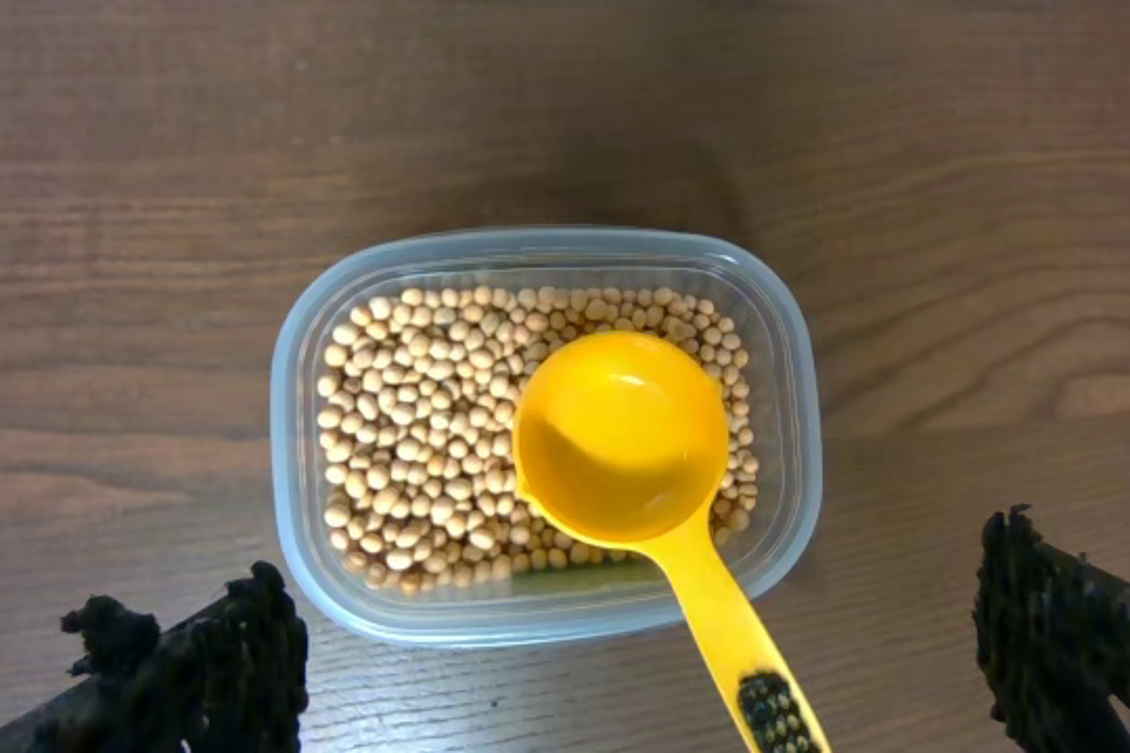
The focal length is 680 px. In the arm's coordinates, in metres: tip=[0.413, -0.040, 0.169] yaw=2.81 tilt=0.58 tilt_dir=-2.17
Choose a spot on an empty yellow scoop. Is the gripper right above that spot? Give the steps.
Empty yellow scoop: pixel (618, 438)
Going straight down, the gripper lands at: (547, 529)
Error right in the image ≈ 0.021 m
Error up in the image ≈ 0.029 m
Image right, in the arm's axes = (cos(yaw), sin(yaw)) = (cos(2.81), sin(2.81)) = (-0.946, 0.326)
Image up, in the arm's axes = (-sin(yaw), cos(yaw)) = (-0.326, -0.946)
Move = error right × image right + error up × image up = 0.021 × (-0.946, 0.326) + 0.029 × (-0.326, -0.946) = (-0.029, -0.021) m
Target = tip + move = (0.413, -0.040) + (-0.029, -0.021) = (0.384, -0.061) m
Distance to move = √((-0.029)² + (-0.021)²) = 0.036 m
Lined up (within 0.02 m)? 0.036 ≥ 0.02, so no
